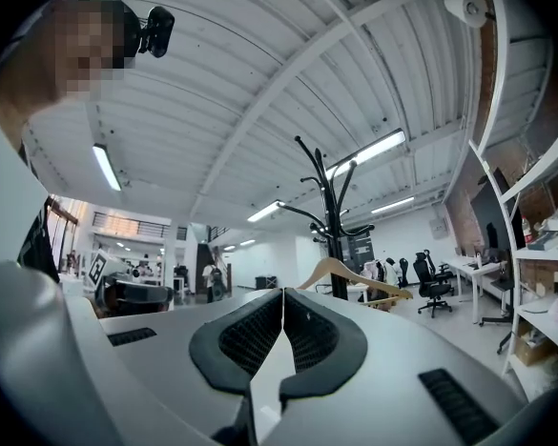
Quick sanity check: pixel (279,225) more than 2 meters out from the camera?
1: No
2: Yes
2
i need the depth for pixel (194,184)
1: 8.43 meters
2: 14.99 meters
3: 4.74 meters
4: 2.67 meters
4
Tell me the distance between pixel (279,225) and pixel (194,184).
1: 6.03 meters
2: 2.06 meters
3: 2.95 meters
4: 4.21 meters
3
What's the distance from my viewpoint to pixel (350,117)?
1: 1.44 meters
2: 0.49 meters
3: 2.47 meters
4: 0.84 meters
1
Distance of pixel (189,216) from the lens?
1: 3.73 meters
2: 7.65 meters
1
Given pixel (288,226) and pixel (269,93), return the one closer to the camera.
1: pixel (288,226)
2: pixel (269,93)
2
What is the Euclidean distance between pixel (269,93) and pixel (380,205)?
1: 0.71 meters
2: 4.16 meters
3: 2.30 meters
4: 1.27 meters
2
